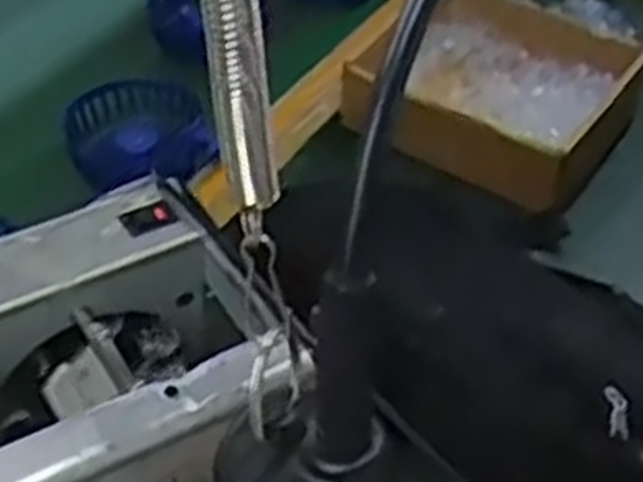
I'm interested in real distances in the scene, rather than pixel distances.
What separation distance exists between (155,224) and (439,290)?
0.494 ft

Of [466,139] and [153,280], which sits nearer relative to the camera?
[153,280]

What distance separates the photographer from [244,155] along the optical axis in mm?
202

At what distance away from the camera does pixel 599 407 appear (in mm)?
496

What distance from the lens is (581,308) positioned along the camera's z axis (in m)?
0.532

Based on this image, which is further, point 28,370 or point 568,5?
point 568,5

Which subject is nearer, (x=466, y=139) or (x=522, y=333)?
(x=522, y=333)

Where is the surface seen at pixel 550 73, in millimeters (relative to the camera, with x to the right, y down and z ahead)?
(137, -101, 685)

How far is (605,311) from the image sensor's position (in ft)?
1.774

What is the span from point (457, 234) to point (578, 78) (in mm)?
126

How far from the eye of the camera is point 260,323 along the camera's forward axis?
438 mm

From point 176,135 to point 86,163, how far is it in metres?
0.055

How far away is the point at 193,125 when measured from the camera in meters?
0.681

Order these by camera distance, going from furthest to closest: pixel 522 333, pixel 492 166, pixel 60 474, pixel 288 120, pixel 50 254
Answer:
pixel 288 120
pixel 492 166
pixel 522 333
pixel 50 254
pixel 60 474

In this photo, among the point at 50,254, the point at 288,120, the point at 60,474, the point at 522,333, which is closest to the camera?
the point at 60,474

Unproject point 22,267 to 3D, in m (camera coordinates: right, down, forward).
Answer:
(-0.115, 0.010, 0.452)

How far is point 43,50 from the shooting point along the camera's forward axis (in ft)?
2.459

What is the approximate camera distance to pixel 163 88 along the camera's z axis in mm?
692

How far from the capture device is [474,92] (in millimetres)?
693

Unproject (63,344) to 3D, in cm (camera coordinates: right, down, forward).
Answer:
(-10.2, 4.1, 46.5)

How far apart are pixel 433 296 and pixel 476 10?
0.795 feet

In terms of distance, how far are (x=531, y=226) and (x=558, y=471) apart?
17.6 centimetres

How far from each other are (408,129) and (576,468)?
0.796 feet
